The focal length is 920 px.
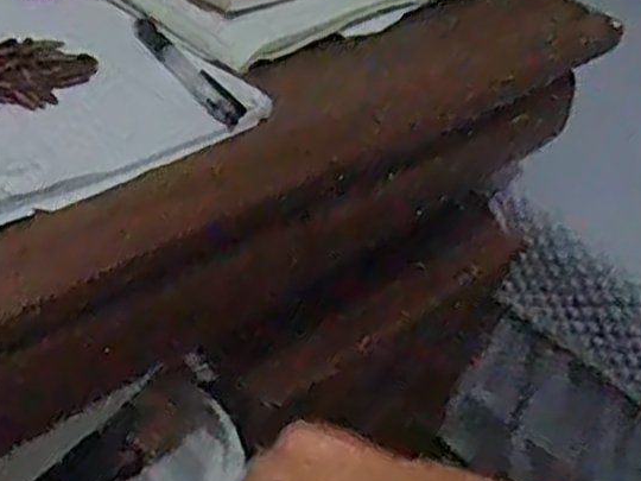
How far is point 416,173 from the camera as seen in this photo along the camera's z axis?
836 millimetres

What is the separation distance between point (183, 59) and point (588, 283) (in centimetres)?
43.7

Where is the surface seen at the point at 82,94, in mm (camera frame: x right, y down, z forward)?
(-136, -84, 516)

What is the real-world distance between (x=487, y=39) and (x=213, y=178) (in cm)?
33.1

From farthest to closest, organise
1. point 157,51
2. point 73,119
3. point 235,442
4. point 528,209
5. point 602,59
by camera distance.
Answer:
point 528,209 > point 602,59 > point 235,442 > point 157,51 > point 73,119

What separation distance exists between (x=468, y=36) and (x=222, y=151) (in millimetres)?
306

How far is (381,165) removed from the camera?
2.758 ft

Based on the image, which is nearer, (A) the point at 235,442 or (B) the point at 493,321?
(A) the point at 235,442

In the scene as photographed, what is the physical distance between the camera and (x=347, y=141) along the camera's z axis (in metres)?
0.845

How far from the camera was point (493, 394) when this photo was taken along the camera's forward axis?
35.51 inches

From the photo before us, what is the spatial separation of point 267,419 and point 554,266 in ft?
1.017

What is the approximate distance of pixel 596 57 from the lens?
29.00 inches

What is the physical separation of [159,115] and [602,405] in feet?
1.724

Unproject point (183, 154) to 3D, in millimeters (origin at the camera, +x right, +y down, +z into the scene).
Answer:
(-73, -45, 480)

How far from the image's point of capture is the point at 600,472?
2.818 feet

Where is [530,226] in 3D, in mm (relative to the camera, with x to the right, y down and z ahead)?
(185, -13, 837)

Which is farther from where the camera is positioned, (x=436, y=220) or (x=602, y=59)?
(x=436, y=220)

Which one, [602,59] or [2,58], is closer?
[2,58]

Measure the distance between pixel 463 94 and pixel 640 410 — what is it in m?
0.316

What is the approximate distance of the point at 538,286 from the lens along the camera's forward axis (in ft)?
2.792

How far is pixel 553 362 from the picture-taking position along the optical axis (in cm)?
86.4

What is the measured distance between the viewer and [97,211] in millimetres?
450

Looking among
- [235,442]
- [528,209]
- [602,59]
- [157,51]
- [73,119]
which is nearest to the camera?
[73,119]
